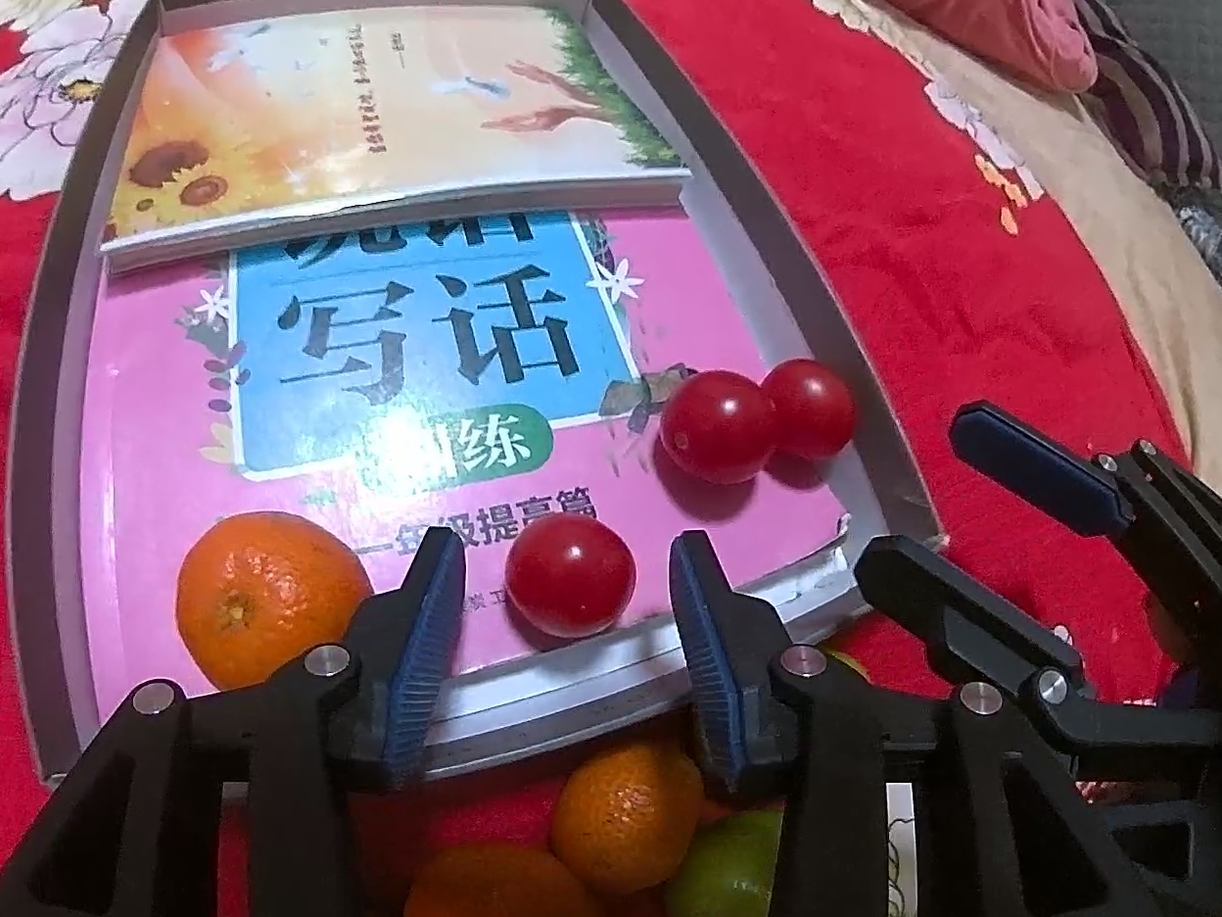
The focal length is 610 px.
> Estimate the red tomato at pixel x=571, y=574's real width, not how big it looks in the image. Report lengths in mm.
28mm
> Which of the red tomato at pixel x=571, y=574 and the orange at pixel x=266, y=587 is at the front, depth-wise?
The orange
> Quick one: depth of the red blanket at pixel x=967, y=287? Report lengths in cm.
25.1cm
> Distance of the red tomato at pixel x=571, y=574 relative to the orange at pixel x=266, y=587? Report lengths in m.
0.061m
